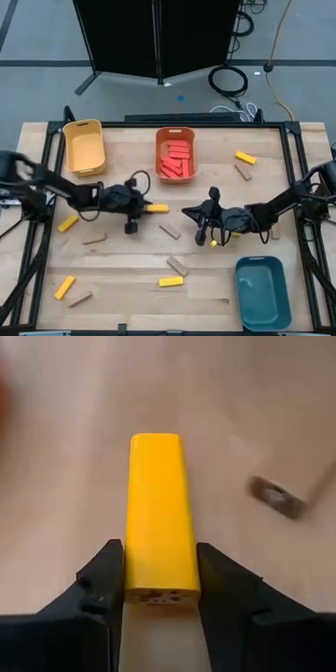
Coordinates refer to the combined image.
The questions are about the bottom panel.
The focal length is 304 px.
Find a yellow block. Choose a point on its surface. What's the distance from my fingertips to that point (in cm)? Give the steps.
Where the fingertips would meet: at (164, 560), depth ≈ 11.0 cm
Yellow block: at (159, 516), depth ≈ 10.2 cm
Forward = object depth - fingertip depth = 10.2 - 11.0 = -0.8 cm
Right of the fingertips ≈ -0.2 cm
Down from the fingertips ≈ -1.6 cm
Total distance = √(forward² + right² + down²) = √((-0.8)² + (-0.2)² + (-1.6)²) = 1.8 cm
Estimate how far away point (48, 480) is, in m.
0.153
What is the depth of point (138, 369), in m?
0.196
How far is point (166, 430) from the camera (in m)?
0.165
